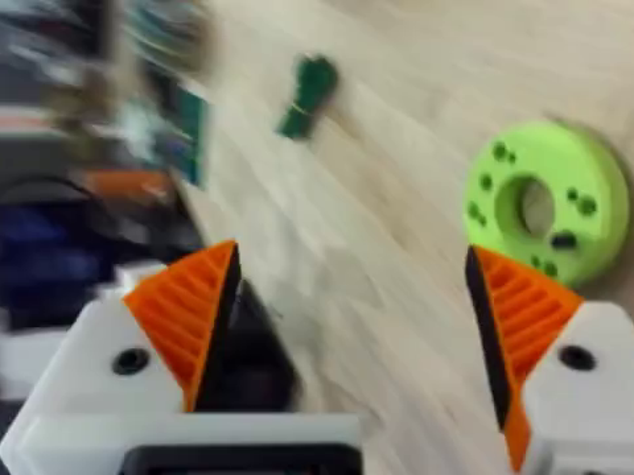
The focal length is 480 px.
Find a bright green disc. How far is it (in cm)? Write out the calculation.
Position in the image: (548, 152)
Endpoints: (475, 164), (626, 230)
Span in pixels = √((626 - 475)² + (230 - 164)²) = 165 px
Physical span ≈ 8.5 cm
Distance = focal length · physical span / span in pixels = 480 · 8.5 / 165 = 24.7 cm
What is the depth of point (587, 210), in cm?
22.6
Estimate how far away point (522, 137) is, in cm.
24.9
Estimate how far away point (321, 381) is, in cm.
50.5
